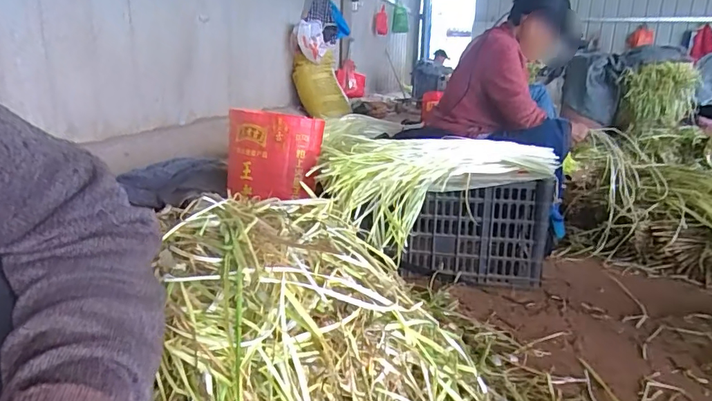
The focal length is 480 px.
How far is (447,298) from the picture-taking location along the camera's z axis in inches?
45.69

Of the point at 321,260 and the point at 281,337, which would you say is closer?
the point at 281,337

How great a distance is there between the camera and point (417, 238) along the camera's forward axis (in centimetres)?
128.6

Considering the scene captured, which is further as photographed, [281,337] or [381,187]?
[381,187]

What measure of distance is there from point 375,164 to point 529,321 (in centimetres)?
50.7

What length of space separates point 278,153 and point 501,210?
63.2 centimetres

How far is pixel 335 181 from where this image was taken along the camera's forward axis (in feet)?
3.916

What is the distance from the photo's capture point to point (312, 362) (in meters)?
0.542

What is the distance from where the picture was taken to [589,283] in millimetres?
1318

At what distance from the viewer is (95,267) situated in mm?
260

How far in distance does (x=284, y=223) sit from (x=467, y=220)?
71.2cm

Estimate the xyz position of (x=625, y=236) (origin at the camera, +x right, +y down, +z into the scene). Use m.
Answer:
(0.840, 0.113, 1.498)

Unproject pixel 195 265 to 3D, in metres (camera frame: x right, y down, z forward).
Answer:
(-0.182, 0.074, 0.546)

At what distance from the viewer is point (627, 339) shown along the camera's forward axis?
1048 mm

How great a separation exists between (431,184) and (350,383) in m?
0.716

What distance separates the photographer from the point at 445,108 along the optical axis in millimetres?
1695

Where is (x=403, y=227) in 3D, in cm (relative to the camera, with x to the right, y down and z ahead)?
(11.2, 6.3, 114.0)

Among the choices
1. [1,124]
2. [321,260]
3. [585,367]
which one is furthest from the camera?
[585,367]

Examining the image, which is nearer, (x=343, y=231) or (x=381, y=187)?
(x=343, y=231)

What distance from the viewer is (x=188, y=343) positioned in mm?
500

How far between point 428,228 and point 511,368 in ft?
1.483

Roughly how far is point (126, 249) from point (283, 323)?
283 mm

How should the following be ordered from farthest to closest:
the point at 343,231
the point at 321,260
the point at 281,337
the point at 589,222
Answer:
1. the point at 589,222
2. the point at 343,231
3. the point at 321,260
4. the point at 281,337
